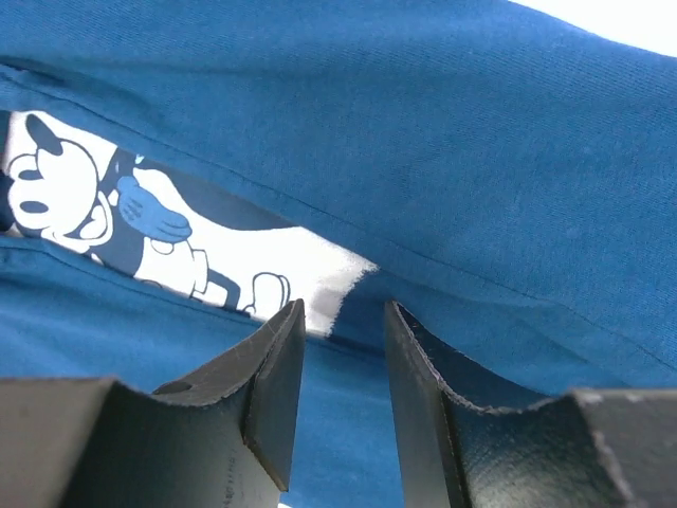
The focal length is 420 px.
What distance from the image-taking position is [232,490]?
6.6 cm

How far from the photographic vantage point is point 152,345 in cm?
16.8

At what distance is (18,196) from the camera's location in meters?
0.160

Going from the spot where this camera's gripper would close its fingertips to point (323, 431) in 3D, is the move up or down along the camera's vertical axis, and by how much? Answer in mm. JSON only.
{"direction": "down", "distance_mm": 58}

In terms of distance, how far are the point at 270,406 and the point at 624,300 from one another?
12.6 cm

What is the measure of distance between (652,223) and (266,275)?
132 millimetres

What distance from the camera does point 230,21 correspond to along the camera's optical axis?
0.382 ft

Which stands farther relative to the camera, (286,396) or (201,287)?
(201,287)

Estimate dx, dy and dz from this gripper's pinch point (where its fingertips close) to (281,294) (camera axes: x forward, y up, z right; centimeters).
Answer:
(1.2, 0.5, -2.4)

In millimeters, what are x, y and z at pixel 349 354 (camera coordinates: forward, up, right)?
(166, -37, 1)

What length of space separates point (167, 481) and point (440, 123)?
111 millimetres

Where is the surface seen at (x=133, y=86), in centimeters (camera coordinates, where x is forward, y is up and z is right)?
(12.8, 5.4, -6.6)

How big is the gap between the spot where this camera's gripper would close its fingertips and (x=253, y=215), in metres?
0.047

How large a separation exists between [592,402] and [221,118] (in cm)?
12.7

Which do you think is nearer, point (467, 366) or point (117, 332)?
point (467, 366)

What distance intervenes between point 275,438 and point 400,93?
97 millimetres

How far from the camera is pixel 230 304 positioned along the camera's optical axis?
16.7 centimetres

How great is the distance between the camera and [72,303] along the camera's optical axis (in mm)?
170

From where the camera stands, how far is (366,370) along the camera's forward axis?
0.167 metres

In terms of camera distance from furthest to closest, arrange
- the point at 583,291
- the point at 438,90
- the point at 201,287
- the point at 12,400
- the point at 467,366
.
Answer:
1. the point at 201,287
2. the point at 583,291
3. the point at 438,90
4. the point at 467,366
5. the point at 12,400

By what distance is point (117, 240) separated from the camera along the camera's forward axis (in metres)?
0.163

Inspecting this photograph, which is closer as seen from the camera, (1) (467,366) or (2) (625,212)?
(1) (467,366)

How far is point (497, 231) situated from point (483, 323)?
3.8cm

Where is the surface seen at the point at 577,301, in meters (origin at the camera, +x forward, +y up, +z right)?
(0.144, -0.014, 0.080)

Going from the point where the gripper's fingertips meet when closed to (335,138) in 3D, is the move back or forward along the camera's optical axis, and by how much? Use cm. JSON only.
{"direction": "back", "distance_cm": 2.2}

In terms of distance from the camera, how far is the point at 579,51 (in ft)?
0.367

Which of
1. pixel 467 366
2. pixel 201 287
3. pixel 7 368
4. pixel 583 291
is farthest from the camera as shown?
pixel 7 368
